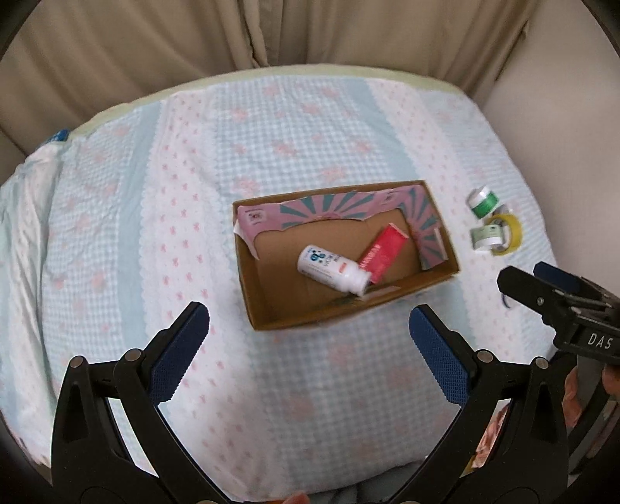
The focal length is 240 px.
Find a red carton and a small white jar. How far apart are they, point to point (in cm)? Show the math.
Red carton: at (382, 252), depth ≈ 37.3 cm
Small white jar: at (486, 236), depth ≈ 40.5 cm
Difference across the image ≈ 26.1 cm
Depth difference = 40.5 − 37.3 = 3.2 cm
Straight-line distance = √(difference across the image² + depth difference²) = √(26.1² + 3.2²) = 26.3 cm
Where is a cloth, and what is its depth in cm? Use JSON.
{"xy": [294, 128], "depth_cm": 48.8}
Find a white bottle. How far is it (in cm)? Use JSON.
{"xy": [333, 269], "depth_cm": 33.5}
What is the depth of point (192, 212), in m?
0.399
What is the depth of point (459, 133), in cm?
56.4
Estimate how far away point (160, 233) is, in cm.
37.8
